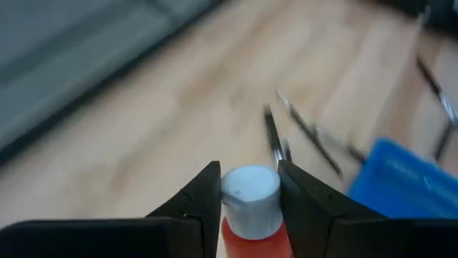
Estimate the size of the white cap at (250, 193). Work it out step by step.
Actual span: about 2.9 cm
Opposite edges: (249, 166), (254, 239)
Apparent span = sqrt((254 - 249)^2 + (239 - 166)^2) = 73 px
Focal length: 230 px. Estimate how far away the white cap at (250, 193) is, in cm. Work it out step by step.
Distance from the camera = focal length * actual span / apparent span = 230 * 2.9 / 73 = 9.1 cm
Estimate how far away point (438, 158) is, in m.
0.287
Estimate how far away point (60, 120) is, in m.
0.287
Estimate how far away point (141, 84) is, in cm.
32.9
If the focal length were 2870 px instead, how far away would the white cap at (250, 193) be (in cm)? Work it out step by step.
Distance from the camera = focal length * actual span / apparent span = 2870 * 2.9 / 73 = 114.0 cm
